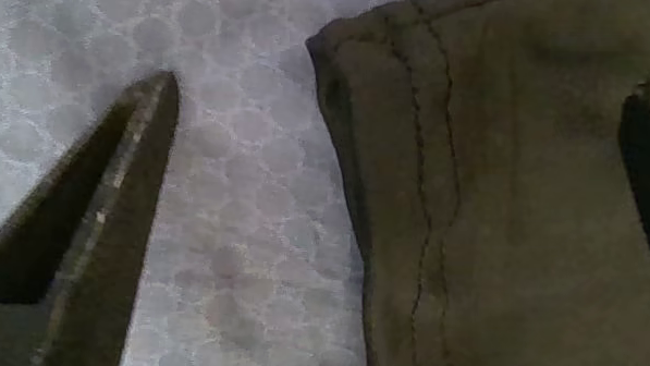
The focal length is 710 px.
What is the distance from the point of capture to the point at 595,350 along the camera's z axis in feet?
0.446

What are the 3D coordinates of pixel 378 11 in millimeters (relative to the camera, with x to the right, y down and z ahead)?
(10, -33, 134)

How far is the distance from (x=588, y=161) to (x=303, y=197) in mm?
55

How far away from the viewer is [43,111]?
0.426ft

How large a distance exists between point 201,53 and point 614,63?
0.247 feet

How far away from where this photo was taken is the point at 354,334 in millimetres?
147

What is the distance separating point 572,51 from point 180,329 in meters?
0.092

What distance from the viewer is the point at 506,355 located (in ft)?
0.439

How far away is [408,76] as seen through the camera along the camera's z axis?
0.129 metres

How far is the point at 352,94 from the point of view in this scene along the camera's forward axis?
5.17 inches

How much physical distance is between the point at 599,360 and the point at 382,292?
0.146 feet

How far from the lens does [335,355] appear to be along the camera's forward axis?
0.151m

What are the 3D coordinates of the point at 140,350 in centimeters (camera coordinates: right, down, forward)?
(-3.7, 3.3, 14.5)

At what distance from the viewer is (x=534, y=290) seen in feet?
0.434

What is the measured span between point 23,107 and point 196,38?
0.034m

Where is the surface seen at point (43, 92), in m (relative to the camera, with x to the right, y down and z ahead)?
(-0.051, -0.017, 0.129)

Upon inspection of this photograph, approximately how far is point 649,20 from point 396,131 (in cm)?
4.9

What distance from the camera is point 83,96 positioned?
0.427ft
